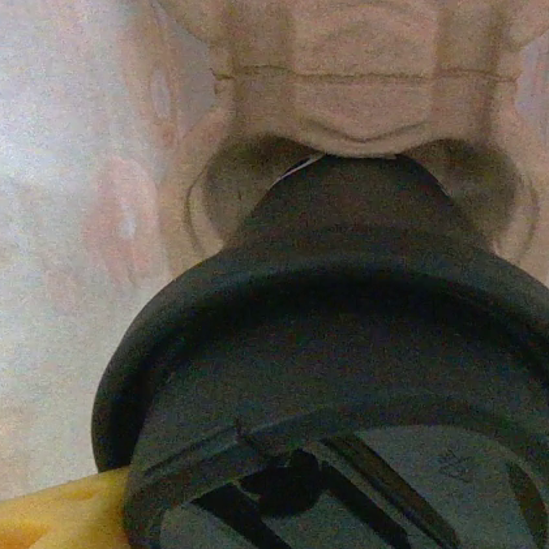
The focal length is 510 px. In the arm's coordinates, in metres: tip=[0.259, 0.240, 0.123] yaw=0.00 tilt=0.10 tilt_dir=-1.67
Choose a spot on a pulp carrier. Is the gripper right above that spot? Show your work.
Pulp carrier: pixel (348, 76)
Spot straight below the gripper: (353, 493)
Gap right in the picture ≈ -0.002 m
Gap up in the picture ≈ 0.062 m
Picture right, in the arm's axes = (cos(yaw), sin(yaw)) = (cos(0.00), sin(0.00)) = (1.000, 0.000)
Picture up, in the arm's axes = (-sin(yaw), cos(yaw)) = (0.000, 1.000)
Move = gap right · picture right + gap up · picture up = -0.002 · (1.000, 0.000) + 0.062 · (0.000, 1.000) = (-0.002, 0.062) m
Goal = tip + move = (0.259, 0.240) + (-0.002, 0.062) = (0.257, 0.302) m
Length of the move = √((-0.002)² + 0.062²) = 0.062 m
Lined up (within 0.02 m)? 0.062 ≥ 0.02, so no
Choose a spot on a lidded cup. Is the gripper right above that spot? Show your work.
Lidded cup: pixel (348, 389)
Spot straight below the gripper: (353, 493)
Gap right in the picture ≈ -0.001 m
Gap up in the picture ≈ 0.038 m
Picture right, in the arm's axes = (cos(yaw), sin(yaw)) = (cos(0.00), sin(0.00)) = (1.000, 0.000)
Picture up, in the arm's axes = (-sin(yaw), cos(yaw)) = (0.000, 1.000)
Move = gap right · picture right + gap up · picture up = -0.001 · (1.000, 0.000) + 0.038 · (0.000, 1.000) = (-0.001, 0.038) m
Goal = tip + move = (0.259, 0.240) + (-0.001, 0.038) = (0.258, 0.278) m
Length of the move = √((-0.001)² + 0.038²) = 0.038 m
Lined up (within 0.02 m)? 0.038 ≥ 0.02, so no
